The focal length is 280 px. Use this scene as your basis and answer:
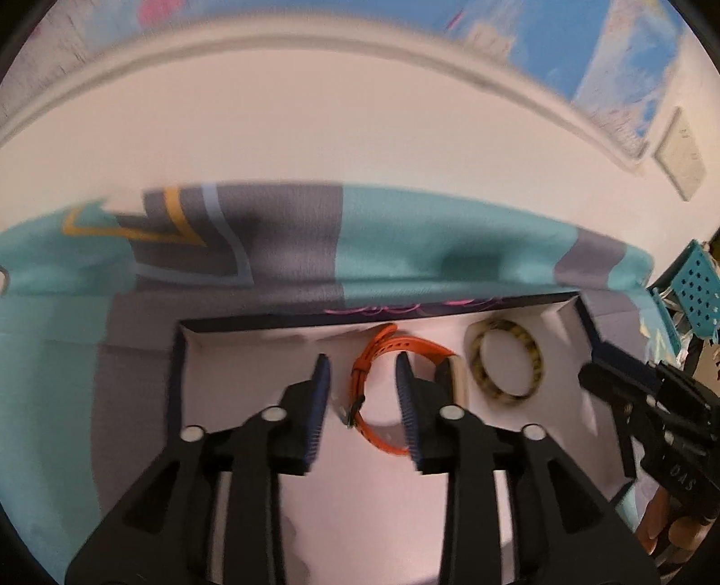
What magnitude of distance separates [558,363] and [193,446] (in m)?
0.241

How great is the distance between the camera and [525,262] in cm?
23.9

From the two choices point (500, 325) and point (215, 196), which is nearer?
point (215, 196)

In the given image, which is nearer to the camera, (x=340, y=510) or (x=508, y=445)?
(x=508, y=445)

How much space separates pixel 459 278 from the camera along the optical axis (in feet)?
0.776

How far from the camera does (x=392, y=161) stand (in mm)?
169

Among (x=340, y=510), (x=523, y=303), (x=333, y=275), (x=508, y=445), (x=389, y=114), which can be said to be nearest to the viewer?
(x=508, y=445)

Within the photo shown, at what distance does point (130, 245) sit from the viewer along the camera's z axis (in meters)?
0.157

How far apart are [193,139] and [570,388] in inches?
12.80

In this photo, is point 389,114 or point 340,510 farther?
point 389,114

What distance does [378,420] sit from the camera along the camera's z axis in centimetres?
13.7

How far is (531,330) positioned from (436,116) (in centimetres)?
17.2

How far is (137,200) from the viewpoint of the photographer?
5.53 inches

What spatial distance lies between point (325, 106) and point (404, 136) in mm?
54

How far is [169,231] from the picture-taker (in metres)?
0.157

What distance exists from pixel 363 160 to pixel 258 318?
0.118 meters

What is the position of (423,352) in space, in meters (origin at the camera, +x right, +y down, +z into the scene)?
(0.036, 0.034, 0.153)

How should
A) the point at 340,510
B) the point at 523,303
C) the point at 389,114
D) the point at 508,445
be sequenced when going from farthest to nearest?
the point at 523,303
the point at 389,114
the point at 340,510
the point at 508,445

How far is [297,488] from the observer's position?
0.109 m

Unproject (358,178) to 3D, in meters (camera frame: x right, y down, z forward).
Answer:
(-0.001, -0.077, 0.176)

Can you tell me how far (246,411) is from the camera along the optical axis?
12.6cm

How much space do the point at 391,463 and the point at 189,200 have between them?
0.197 meters

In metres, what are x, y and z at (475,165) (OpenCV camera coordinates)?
(0.085, -0.093, 0.176)
